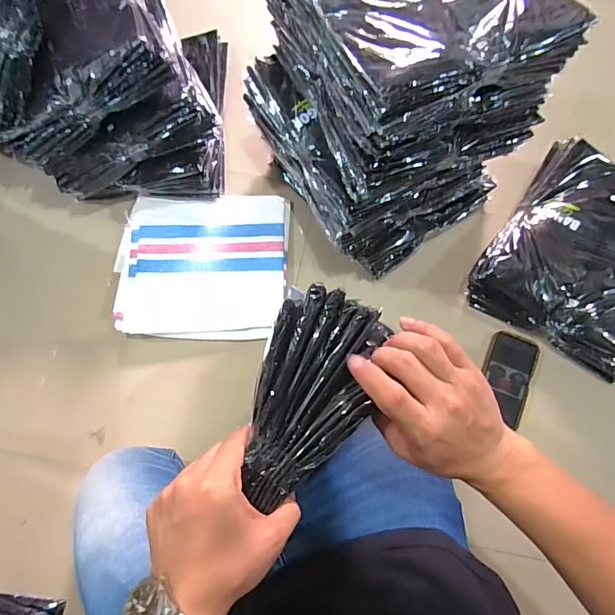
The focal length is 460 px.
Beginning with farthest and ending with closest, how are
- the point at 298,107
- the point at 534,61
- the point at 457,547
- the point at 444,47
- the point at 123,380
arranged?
the point at 123,380, the point at 298,107, the point at 534,61, the point at 444,47, the point at 457,547

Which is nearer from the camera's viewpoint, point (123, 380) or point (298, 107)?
point (298, 107)

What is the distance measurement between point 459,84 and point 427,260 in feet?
1.229

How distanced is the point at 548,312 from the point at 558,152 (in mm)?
302

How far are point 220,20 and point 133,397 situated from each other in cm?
78.2

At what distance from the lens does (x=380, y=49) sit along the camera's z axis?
507 millimetres

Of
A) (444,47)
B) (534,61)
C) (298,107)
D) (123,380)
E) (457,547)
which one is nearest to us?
(457,547)

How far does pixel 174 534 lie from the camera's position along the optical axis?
320mm

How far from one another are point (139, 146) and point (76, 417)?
47.9 centimetres

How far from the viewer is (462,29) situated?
52.8 centimetres

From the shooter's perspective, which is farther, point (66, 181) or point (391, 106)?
point (66, 181)

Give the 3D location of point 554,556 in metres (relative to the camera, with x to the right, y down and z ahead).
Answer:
(0.186, 0.188, 0.338)

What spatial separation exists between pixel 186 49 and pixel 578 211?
2.531ft

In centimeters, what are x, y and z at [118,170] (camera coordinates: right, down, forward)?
(-33.5, -23.9, 82.5)

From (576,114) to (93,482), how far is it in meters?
1.118

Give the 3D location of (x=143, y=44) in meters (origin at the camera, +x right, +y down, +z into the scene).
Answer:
(-0.239, -0.382, 0.693)

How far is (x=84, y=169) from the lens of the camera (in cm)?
80.3

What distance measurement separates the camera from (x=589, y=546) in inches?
12.65

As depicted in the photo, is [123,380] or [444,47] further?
[123,380]

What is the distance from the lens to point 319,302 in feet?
1.177

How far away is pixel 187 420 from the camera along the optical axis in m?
0.796

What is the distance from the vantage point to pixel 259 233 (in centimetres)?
86.5

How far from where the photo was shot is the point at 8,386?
2.594 ft
